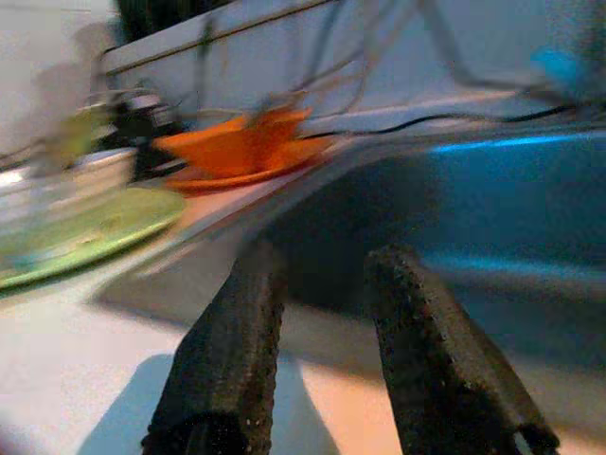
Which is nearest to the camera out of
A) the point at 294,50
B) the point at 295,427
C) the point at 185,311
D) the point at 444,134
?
the point at 295,427

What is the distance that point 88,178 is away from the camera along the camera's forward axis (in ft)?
0.899

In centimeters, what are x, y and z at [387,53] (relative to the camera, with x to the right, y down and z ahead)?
(12.0, -23.8, 52.5)

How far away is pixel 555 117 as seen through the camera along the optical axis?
435 mm

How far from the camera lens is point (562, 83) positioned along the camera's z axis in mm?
411

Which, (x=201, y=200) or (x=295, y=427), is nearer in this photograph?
(x=295, y=427)

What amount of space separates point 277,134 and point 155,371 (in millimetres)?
336

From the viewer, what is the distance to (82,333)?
193mm

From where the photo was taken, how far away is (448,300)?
73 mm

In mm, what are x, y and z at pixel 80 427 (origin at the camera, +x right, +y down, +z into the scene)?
(-77, 70, 132)

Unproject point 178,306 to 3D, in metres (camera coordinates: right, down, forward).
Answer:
(-0.064, 0.042, 0.197)

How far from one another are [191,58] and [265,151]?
0.368 metres

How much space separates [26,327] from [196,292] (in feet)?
0.323

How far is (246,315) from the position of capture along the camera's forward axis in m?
0.070

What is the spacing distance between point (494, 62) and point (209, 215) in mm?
393

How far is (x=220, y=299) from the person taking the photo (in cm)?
7.6

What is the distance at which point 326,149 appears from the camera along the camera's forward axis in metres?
0.464

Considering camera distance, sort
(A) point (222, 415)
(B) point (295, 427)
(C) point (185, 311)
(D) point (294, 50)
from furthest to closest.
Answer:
(D) point (294, 50)
(C) point (185, 311)
(B) point (295, 427)
(A) point (222, 415)

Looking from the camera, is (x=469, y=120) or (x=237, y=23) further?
(x=237, y=23)

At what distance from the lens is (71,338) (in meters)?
0.190

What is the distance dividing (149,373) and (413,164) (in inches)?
15.28

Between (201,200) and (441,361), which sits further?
(201,200)

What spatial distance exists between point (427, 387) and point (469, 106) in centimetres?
50.3
